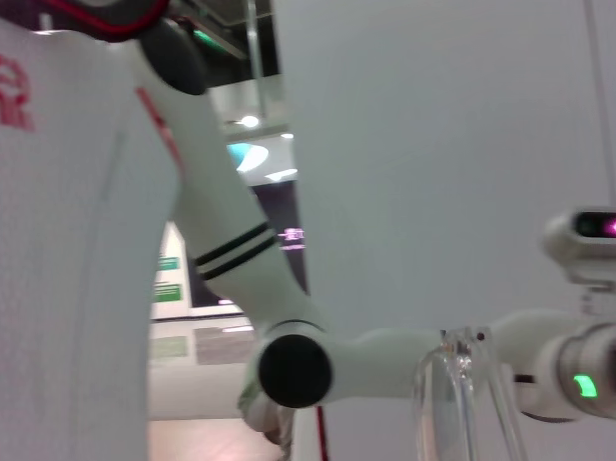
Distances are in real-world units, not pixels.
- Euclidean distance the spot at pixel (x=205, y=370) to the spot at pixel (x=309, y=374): 345 centimetres
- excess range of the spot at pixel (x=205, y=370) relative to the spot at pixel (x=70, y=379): 350 centimetres
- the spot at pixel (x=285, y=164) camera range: 378 centimetres
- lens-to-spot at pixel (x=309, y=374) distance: 47 centimetres
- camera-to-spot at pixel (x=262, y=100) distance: 342 centimetres
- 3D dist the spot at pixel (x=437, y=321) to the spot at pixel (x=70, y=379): 54 centimetres
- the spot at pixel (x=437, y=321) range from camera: 75 centimetres
